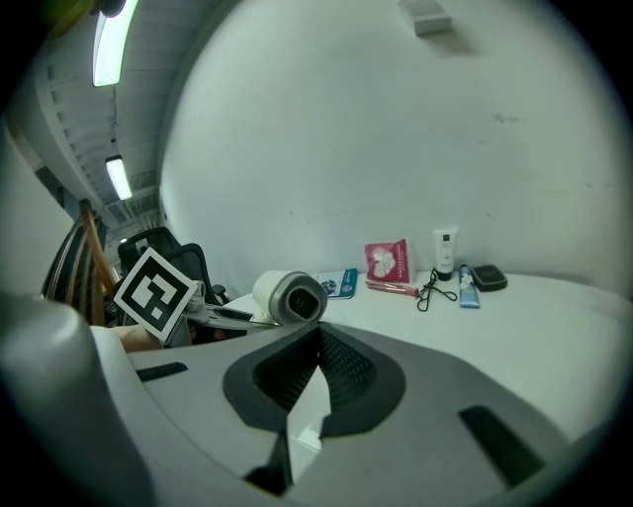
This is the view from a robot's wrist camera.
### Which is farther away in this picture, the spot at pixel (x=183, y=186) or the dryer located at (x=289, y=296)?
spot at pixel (x=183, y=186)

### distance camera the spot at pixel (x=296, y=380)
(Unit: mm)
74

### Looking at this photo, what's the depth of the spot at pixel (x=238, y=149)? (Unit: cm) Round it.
47

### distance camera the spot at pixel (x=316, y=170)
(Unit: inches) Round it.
14

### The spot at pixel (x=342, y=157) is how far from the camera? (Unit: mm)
315

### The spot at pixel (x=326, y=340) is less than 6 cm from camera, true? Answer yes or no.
No.

